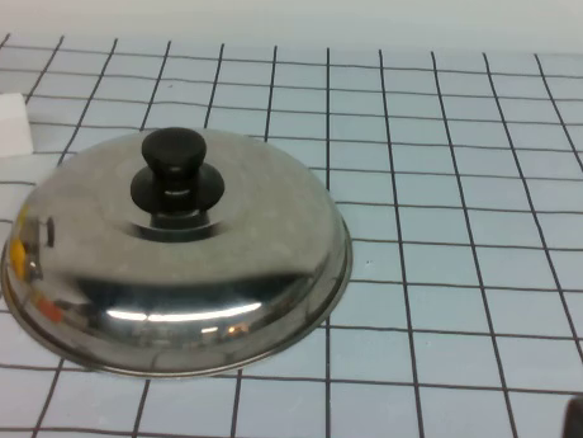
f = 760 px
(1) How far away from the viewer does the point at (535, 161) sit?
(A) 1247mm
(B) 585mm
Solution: B
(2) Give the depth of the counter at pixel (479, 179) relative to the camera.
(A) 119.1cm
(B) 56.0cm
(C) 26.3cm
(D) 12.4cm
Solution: B
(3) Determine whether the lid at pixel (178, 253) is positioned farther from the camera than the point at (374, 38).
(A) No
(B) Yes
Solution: A
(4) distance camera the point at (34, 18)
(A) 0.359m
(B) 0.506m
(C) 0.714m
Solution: C
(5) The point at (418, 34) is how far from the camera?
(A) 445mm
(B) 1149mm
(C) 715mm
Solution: C
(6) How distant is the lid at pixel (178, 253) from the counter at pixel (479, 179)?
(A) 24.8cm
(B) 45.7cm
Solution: A
